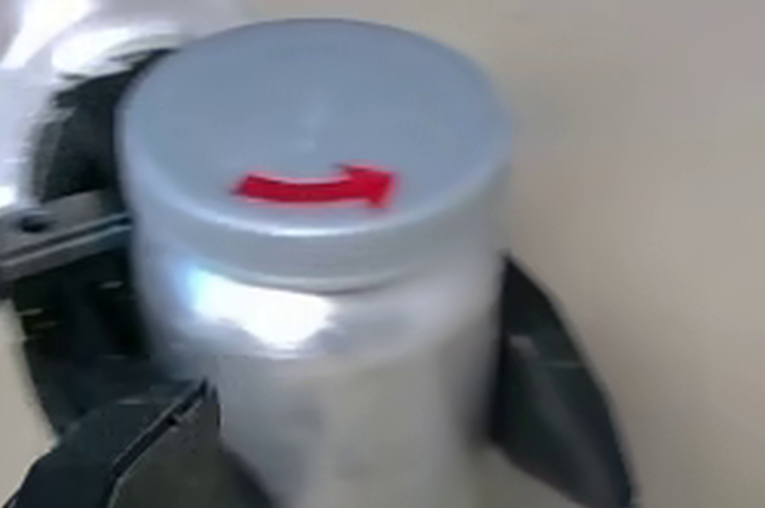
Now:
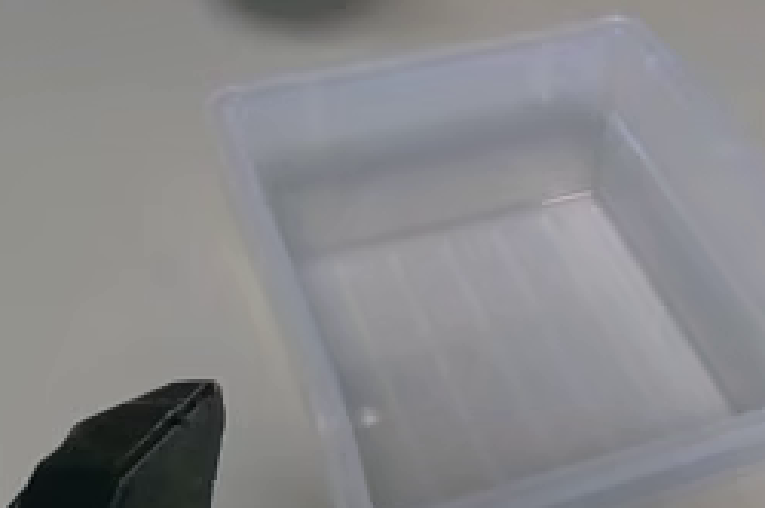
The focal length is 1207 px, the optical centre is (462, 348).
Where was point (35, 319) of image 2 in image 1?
out of view
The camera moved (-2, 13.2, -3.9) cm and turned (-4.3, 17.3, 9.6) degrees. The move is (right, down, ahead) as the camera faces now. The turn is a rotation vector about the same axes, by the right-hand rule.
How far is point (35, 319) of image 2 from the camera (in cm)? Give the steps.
Match in image 1: out of view, so can't triangulate
Depth ≈ 27.0 cm
